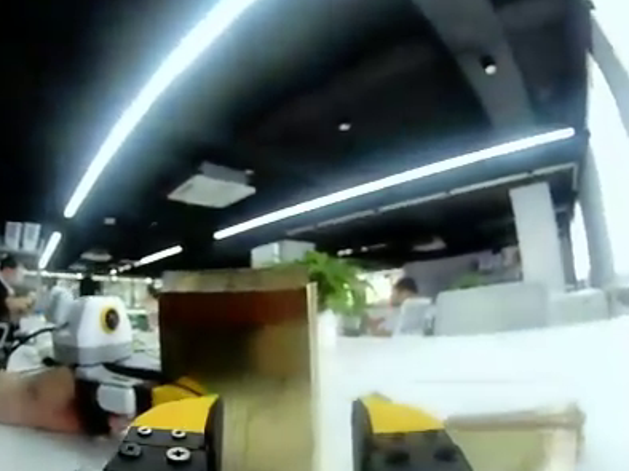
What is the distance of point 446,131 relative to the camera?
11.966ft

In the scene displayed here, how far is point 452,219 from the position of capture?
558.6cm

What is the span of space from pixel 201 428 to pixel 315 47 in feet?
9.352

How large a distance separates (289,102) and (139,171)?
221.1cm

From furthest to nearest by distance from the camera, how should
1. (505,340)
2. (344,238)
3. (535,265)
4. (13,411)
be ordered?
1. (344,238)
2. (535,265)
3. (505,340)
4. (13,411)

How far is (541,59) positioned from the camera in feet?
7.997

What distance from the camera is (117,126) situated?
2.674 metres

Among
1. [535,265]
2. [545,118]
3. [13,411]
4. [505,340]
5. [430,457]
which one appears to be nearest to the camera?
[430,457]

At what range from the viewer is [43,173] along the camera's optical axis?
3.450 metres

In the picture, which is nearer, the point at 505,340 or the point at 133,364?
the point at 133,364

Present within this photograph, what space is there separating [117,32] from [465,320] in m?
2.909

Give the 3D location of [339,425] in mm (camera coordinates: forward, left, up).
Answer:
(341, -32, -214)

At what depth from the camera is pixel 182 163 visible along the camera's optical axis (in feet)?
12.800

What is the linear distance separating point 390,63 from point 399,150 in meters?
1.498

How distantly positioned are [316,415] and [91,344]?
201mm

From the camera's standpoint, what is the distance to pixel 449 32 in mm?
2216

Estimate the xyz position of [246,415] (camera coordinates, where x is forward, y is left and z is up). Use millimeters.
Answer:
(227, 49, -136)

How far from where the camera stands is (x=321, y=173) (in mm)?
4433

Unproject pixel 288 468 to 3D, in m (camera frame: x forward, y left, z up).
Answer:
(0.218, 0.016, -0.180)

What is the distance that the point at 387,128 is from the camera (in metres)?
3.588

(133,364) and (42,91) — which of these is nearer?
(133,364)

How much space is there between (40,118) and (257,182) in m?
2.929
